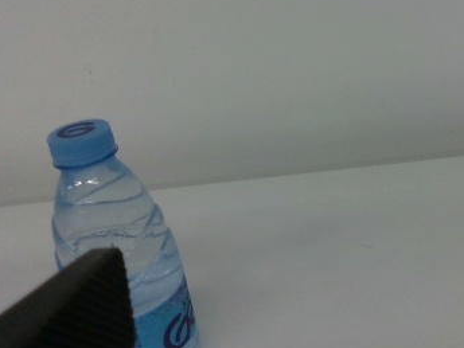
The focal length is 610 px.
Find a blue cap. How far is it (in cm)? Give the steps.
Location: (82, 144)
Endpoints: (51, 153), (112, 133)
Span in pixels = sqrt((112 - 51)^2 + (153 - 133)^2) = 64 px
Actual span ≈ 3.3 cm
Depth = focal length * actual span / span in pixels = 610 * 3.3 / 64 = 31.5 cm
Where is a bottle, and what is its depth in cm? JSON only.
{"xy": [106, 216], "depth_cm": 32.5}
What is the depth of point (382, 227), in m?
0.507
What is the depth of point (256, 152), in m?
0.668
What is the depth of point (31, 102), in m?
0.630
